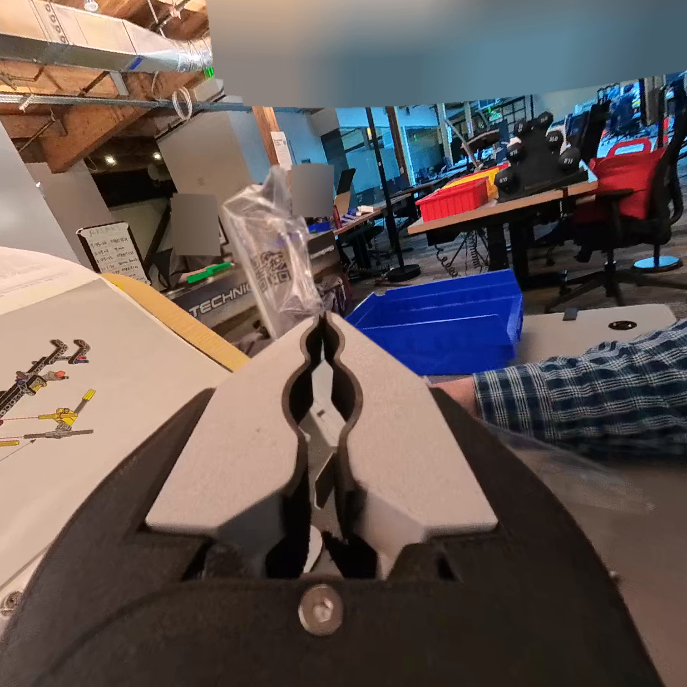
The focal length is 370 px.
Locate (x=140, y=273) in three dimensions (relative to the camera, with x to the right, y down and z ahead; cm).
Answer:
(-105.9, -35.9, 185.7)

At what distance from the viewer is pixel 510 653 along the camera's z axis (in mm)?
45

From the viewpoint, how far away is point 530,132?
1.628m

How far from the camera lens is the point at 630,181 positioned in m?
1.722

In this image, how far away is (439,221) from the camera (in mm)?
1751

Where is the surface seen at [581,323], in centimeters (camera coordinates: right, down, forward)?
(40.1, -3.3, 64.6)

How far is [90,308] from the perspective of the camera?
345mm

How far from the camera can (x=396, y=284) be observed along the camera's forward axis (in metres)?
4.011

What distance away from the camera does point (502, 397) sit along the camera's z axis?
36.4 cm

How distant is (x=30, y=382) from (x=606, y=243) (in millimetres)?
2283

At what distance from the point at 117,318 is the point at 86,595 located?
0.360 m

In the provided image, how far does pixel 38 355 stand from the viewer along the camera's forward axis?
289mm

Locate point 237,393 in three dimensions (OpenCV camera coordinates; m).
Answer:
(-0.027, 0.013, 0.091)

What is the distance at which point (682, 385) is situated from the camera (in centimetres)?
32.2

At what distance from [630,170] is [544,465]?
6.259 ft

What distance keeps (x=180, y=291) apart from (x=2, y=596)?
389 mm

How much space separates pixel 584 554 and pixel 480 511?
0.016 m

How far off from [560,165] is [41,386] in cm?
190.7
